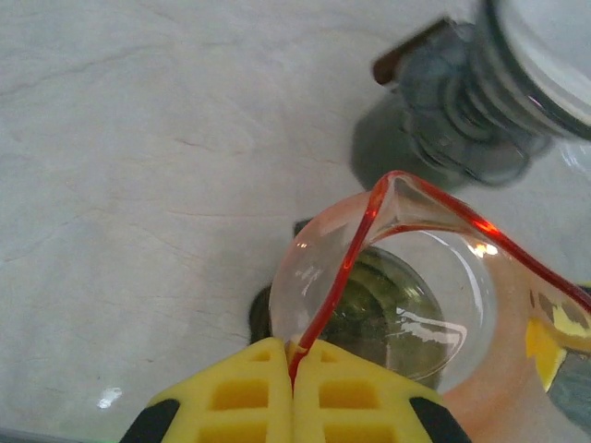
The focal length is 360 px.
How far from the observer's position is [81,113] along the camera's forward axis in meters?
0.259

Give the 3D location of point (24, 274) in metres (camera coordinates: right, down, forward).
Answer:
(-0.178, 0.035, 0.240)

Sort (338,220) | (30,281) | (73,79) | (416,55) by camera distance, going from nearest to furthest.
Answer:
(338,220) → (416,55) → (30,281) → (73,79)

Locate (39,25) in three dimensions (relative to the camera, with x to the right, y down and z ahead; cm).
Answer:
(-18.3, -14.4, 26.2)

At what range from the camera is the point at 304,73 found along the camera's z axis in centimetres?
29.4

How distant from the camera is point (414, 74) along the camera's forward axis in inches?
7.77

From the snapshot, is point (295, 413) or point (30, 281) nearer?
point (295, 413)

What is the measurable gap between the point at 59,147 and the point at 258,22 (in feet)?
0.588

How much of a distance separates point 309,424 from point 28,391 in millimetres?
258

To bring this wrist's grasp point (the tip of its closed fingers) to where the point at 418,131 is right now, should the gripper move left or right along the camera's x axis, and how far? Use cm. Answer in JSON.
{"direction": "right", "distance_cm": 6.9}

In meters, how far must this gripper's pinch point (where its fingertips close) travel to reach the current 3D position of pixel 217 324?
0.177

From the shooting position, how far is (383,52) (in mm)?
309

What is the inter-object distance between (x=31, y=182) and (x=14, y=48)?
9.9 cm

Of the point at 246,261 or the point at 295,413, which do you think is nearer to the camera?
the point at 295,413

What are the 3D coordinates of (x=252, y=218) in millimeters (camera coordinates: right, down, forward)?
(-28, -3, 272)

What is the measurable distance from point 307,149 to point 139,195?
0.130 m

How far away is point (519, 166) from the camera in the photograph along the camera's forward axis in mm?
203

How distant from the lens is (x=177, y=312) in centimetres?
25.4

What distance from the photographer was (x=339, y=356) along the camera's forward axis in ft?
0.260

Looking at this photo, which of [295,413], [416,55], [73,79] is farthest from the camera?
[73,79]

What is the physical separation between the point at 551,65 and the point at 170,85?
24.1 centimetres

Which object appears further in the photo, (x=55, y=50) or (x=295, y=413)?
(x=55, y=50)

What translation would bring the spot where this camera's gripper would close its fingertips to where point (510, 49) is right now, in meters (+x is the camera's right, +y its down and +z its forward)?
(0.073, -0.094, 0.028)

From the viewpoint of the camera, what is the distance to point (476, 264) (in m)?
0.165

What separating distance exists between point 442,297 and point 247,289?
0.141 metres

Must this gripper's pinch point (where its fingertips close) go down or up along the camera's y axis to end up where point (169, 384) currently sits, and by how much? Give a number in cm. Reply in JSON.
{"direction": "down", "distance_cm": 7.6}

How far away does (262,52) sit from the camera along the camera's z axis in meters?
0.289
